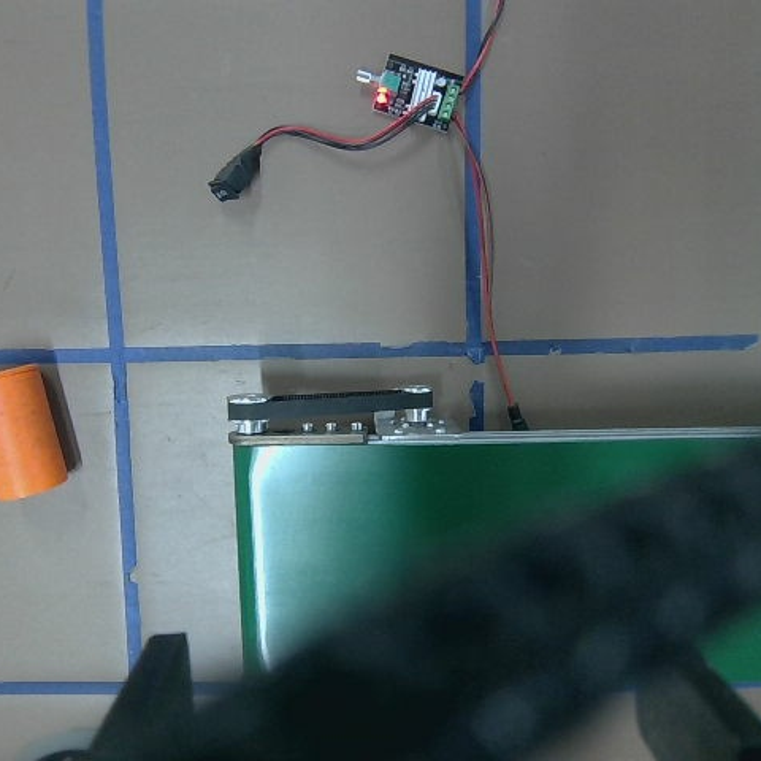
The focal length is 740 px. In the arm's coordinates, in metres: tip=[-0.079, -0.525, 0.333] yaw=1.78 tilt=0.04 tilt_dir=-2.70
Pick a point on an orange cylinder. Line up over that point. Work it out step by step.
Orange cylinder: at (16, 428)
Going straight down, the gripper lands at: (407, 647)
Gap right in the image: about -0.230 m
Gap up in the image: about 0.010 m
Image right, in the arm's axes = (cos(yaw), sin(yaw)) = (cos(1.78), sin(1.78)) = (-0.208, 0.978)
Image up, in the arm's axes = (-sin(yaw), cos(yaw)) = (-0.978, -0.208)
Move = gap right * image right + gap up * image up = -0.230 * (-0.208, 0.978) + 0.010 * (-0.978, -0.208) = (0.038, -0.227) m
New position = tip + move = (-0.079, -0.525) + (0.038, -0.227) = (-0.041, -0.752) m
Length of the move = sqrt(0.038^2 + (-0.227)^2) = 0.230 m
Lined up already (within 0.02 m)? 0.230 >= 0.02, so no
